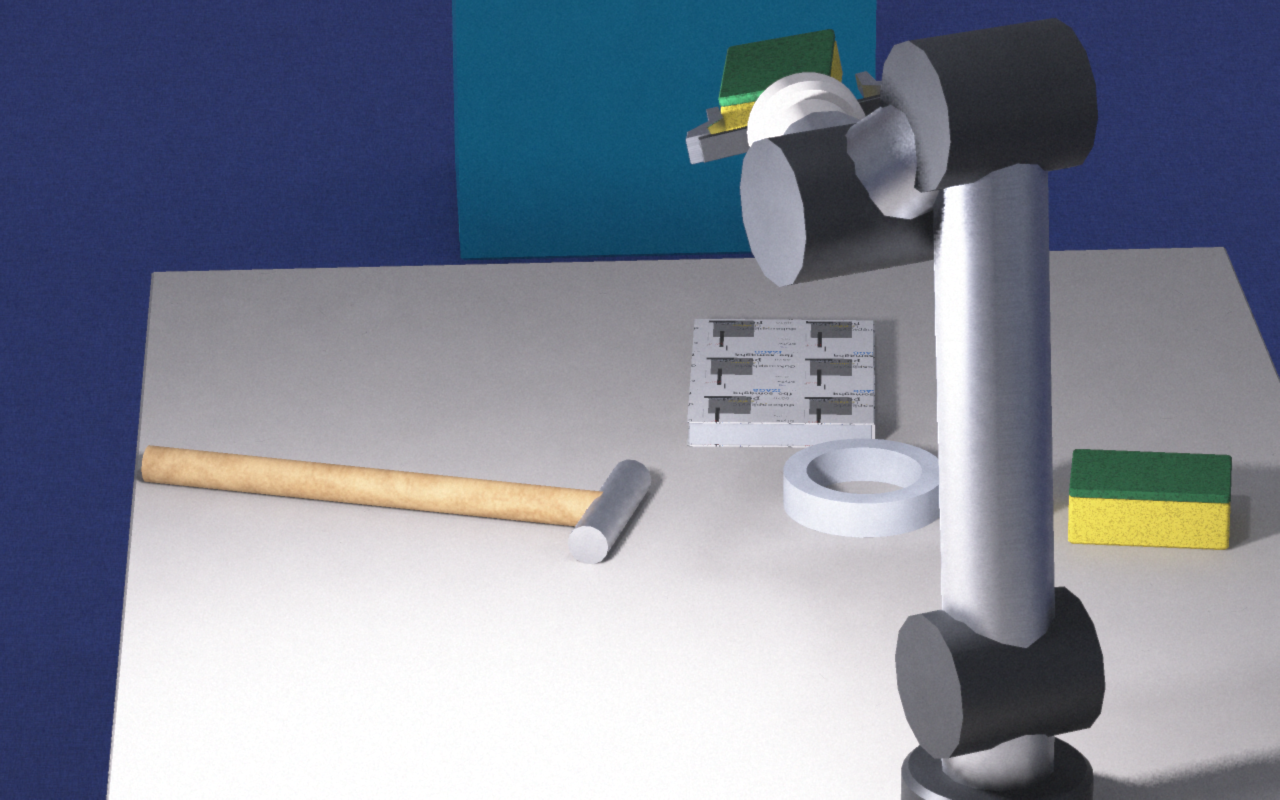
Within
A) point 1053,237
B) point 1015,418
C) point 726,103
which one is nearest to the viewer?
point 1015,418

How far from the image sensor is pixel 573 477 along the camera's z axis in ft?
11.800

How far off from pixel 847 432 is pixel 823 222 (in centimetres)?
65.9

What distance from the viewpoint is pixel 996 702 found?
120.34 inches

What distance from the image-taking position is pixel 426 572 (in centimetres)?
345.9

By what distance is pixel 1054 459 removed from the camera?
3.620 m

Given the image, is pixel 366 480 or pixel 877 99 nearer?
pixel 877 99

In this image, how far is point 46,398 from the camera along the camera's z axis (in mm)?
5273

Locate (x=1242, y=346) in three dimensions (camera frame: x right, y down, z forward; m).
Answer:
(0.424, -0.038, 3.802)

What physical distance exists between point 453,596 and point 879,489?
322 mm

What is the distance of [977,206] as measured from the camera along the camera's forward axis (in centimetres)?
298.1

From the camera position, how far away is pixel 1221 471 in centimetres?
350.3

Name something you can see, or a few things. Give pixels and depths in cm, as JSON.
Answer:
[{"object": "sponge", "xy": [1150, 499], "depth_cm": 347.4}]

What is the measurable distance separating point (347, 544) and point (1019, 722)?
1.957 ft

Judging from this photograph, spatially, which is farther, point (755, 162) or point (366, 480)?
point (366, 480)

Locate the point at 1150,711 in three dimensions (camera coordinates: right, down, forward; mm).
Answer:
(309, 189, 3269)

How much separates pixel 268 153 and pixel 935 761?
2873mm

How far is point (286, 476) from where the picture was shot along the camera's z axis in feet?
11.656
